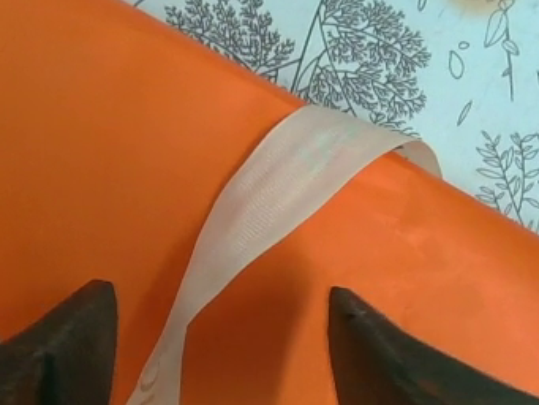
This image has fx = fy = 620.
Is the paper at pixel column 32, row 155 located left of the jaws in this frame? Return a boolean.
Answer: true
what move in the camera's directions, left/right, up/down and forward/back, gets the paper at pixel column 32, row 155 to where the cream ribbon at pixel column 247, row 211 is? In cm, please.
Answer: 5.3 cm to the right, 1.4 cm down, 0.2 cm back
